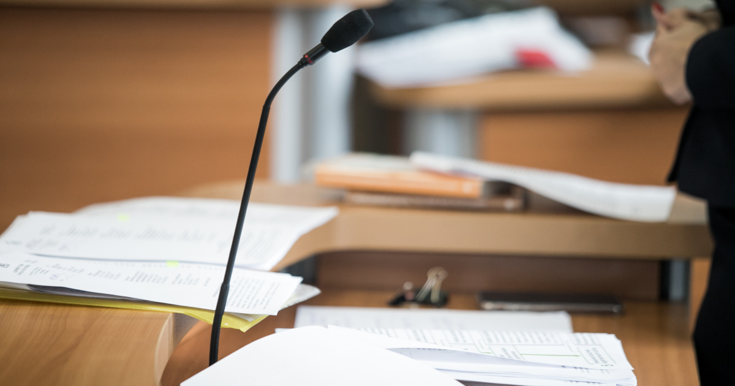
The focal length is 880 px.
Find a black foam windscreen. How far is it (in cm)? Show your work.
Pixel: (348, 30)
Edges: (324, 47), (369, 15)
Apparent size = sqrt((369 - 324)**2 + (47 - 15)**2) = 55 px
Actual size ~ 5.3 cm
Depth = focal length * actual size / apparent size = 880 * 5.3 / 55 = 84.8 cm
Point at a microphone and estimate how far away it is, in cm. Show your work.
Pixel: (327, 45)
Edges: (209, 363), (356, 10)
Apparent size = sqrt((356 - 209)**2 + (363 - 10)**2) = 382 px
Actual size ~ 37.0 cm
Depth = focal length * actual size / apparent size = 880 * 37.0 / 382 = 85.2 cm
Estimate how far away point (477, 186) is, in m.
1.285
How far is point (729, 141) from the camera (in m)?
1.128
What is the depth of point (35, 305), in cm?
90.4
